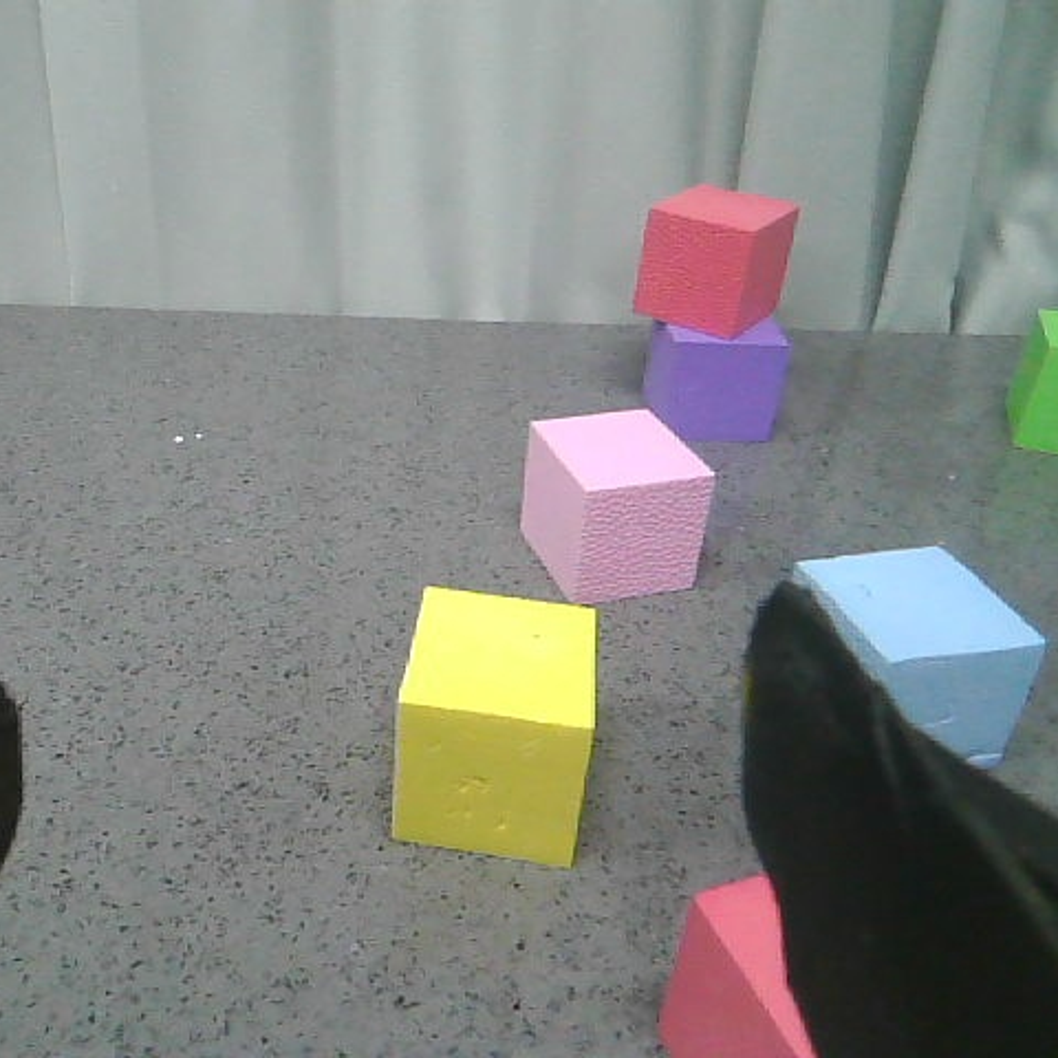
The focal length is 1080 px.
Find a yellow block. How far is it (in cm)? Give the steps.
Location: (497, 717)
Endpoints: (478, 850), (511, 599)
Apparent size = sqrt((511 - 478)^2 + (850 - 599)^2) = 253 px
Actual size: about 8.2 cm
Distance = focal length * actual size / apparent size = 1080 * 8.2 / 253 = 35.0 cm
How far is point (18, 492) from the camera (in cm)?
53.6
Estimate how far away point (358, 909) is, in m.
0.337
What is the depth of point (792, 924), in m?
0.094
